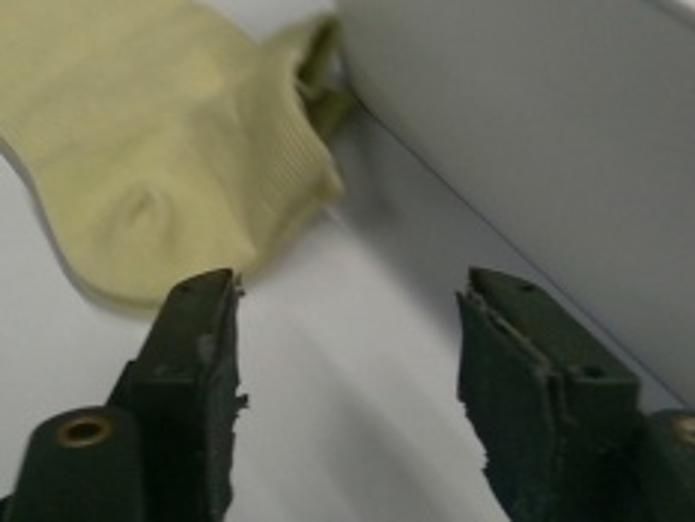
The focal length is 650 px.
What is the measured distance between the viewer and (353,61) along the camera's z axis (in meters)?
0.179

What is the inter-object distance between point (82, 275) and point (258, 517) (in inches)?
2.75

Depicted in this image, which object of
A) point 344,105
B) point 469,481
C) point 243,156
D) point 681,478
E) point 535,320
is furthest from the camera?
point 344,105

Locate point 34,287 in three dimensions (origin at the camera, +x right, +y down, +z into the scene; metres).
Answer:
(-0.077, 0.007, 0.153)

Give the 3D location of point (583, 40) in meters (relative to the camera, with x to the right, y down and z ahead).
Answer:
(0.039, -0.036, 0.111)

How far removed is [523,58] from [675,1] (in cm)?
3.3

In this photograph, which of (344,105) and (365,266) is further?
(344,105)

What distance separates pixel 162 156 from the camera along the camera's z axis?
6.60 inches

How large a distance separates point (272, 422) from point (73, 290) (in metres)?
0.060

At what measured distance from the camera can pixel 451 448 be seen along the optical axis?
0.137 metres

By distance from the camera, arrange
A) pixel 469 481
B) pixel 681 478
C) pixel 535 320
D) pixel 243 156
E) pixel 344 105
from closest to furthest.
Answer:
pixel 681 478 < pixel 535 320 < pixel 469 481 < pixel 243 156 < pixel 344 105

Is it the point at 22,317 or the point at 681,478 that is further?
the point at 22,317

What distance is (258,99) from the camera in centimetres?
15.4

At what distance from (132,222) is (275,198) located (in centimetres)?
3.7

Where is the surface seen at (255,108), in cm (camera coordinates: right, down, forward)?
(-2.2, -3.6, 15.4)

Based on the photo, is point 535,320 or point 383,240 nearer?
point 535,320

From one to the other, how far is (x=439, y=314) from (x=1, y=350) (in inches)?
4.02

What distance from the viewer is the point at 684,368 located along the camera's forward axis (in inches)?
5.31

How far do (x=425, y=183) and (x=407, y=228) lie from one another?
0.016 metres

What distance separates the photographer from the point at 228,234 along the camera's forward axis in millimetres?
156

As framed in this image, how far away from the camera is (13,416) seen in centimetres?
13.4

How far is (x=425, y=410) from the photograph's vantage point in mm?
141

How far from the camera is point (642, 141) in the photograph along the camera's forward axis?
4.43 inches
